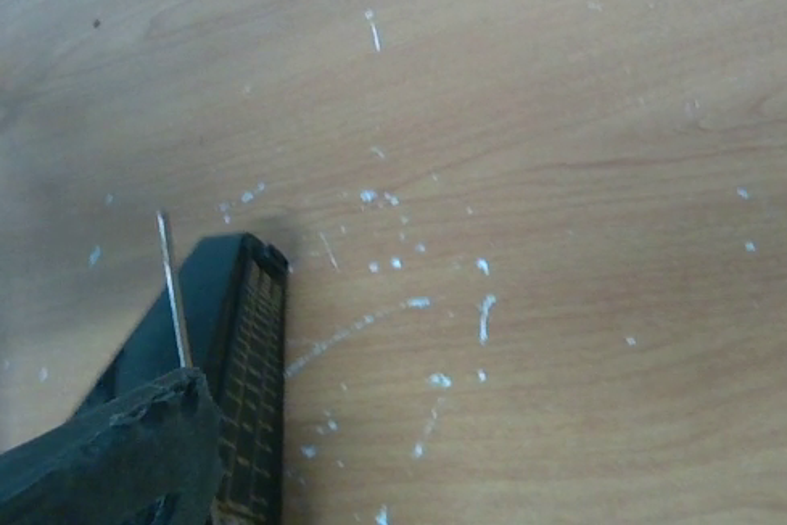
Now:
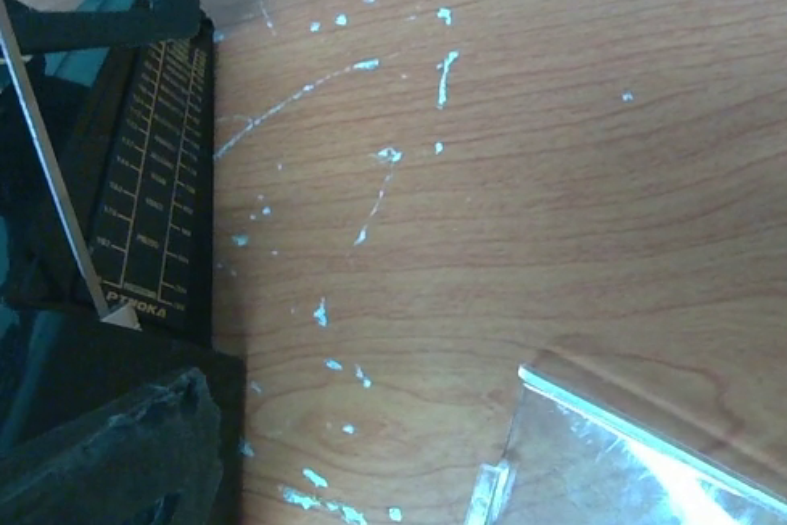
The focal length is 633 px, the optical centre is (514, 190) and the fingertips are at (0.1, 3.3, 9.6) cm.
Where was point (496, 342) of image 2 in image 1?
out of view
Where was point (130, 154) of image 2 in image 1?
[234, 387]
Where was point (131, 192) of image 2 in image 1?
[234, 420]
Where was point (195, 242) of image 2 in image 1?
[274, 456]
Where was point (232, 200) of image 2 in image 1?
[301, 415]
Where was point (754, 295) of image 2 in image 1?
[740, 506]
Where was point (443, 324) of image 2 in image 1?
out of view
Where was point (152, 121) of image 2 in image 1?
[247, 356]
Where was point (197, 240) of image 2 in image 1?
[275, 455]
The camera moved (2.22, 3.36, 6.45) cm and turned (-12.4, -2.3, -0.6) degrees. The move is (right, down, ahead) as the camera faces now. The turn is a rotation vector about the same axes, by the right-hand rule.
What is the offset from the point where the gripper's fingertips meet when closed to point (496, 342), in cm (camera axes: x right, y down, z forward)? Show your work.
Same point in image 1: out of view, so can't triangulate
Depth by eye ≈ 18.8 cm
Right of the camera = (x − centre x) × depth / focal length = (496 − 514) × 18.8 / 633 = -0.5 cm
Down from the camera = (y − centre y) × depth / focal length = (342 − 190) × 18.8 / 633 = 4.5 cm
Offset = (right, down, depth) − fingertips = (-0.5, 4.5, 18.8) − (0.1, 3.3, 9.6) = (-0.6, 1.2, 9.2) cm
Is that point where the fingertips would close? no
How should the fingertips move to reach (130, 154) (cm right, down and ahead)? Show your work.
Same point in image 1: (234, 387)
Lens distortion: small
Corrected for the turn = (234, 387) rotated by (12.4, 2.3, 0.6) degrees = (273, 240)
Shift in x = 273 − 130 = 143 px
Pixels from centre = 273 − 514 = -241 px
Depth = (focal length × move right − pixels from centre × move ahead) / shift = (633 × 2.22 − (-241) × 6.45) / 143 = (1405.26 − (-1554.45)) / 143 = 2959.71 / 143 = 20.7 cm
Right of the camera = (x − centre x) × depth / focal length = (130 − 514) × 20.7 / 633 = -12.6 cm
Down from the camera = (y − centre y) × depth / focal length = (154 − 190) × 20.7 / 633 = -1.2 cm
Offset = (right, down, depth) − fingertips = (-12.6, -1.2, 20.7) − (0.1, 3.3, 9.6) = (-12.7, -4.5, 11.1) cm
Is that point where the fingertips would close? no
